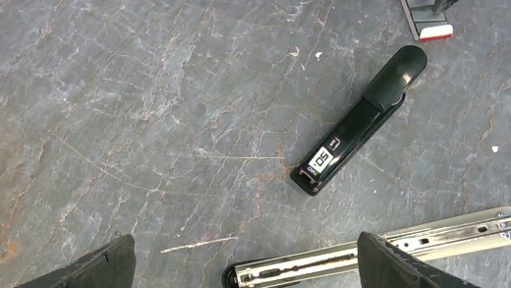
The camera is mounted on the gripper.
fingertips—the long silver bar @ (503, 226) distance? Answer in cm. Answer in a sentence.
The long silver bar @ (503, 226) is located 29.2 centimeters from the end effector's fingertips.

